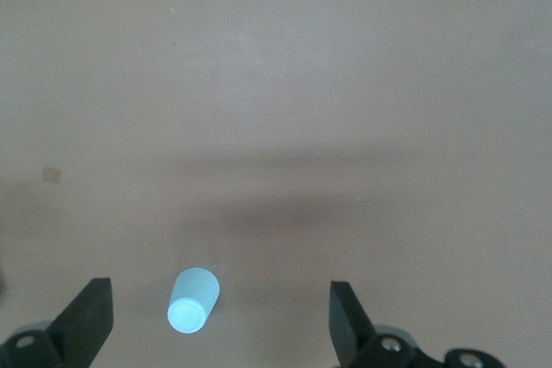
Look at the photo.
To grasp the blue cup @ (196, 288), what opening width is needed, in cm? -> Looks like 6.4 cm.
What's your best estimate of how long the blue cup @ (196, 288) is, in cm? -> Roughly 10.0 cm.
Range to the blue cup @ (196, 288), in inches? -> About 22.2 in from the camera.
